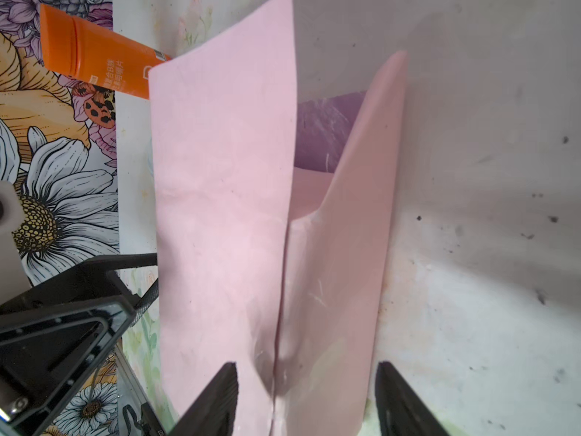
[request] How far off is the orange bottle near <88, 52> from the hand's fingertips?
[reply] 333 millimetres from the fingertips.
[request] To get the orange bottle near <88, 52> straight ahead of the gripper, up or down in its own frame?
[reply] You'd move up.
